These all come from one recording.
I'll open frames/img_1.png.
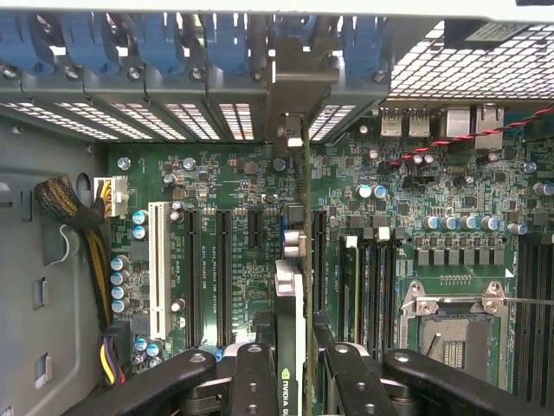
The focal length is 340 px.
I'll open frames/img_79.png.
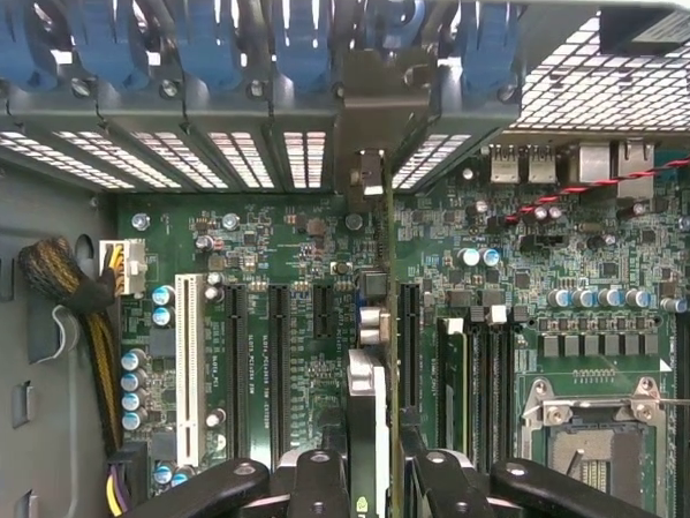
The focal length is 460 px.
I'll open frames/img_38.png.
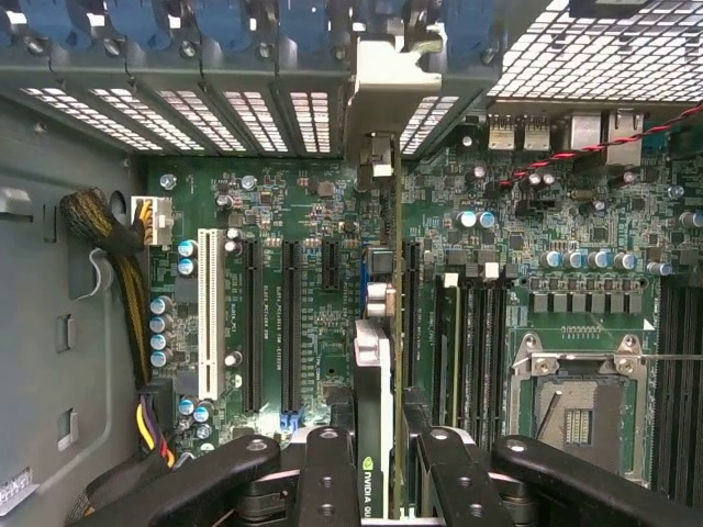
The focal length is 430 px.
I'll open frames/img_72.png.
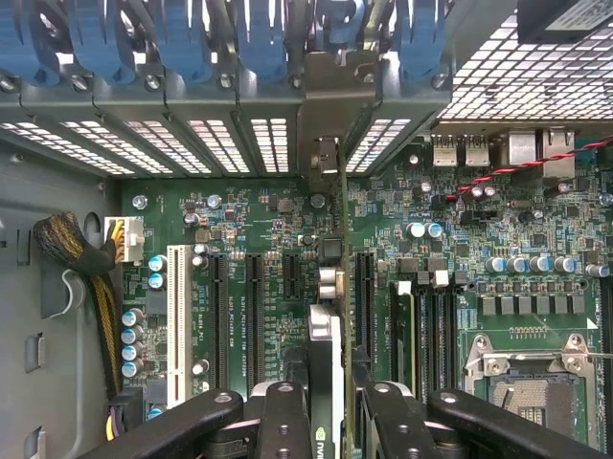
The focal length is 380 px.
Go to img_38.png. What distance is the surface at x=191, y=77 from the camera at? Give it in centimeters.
12.0
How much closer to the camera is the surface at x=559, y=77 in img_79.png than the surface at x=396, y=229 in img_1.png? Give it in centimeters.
6.9
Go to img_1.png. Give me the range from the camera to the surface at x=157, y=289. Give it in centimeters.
21.3
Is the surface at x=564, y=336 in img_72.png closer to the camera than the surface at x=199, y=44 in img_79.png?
No
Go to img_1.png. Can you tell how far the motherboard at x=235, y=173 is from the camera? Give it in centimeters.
22.3
